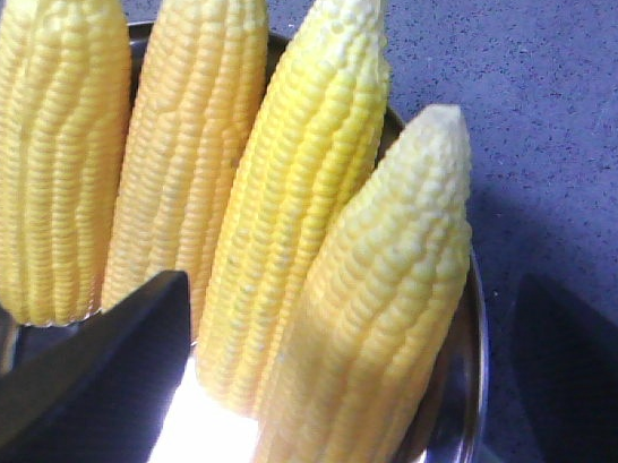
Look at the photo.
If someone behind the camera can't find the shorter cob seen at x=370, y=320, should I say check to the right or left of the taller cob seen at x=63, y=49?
right

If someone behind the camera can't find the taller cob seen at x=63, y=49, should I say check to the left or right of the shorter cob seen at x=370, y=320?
left

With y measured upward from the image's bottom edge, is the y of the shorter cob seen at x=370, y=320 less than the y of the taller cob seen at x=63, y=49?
yes

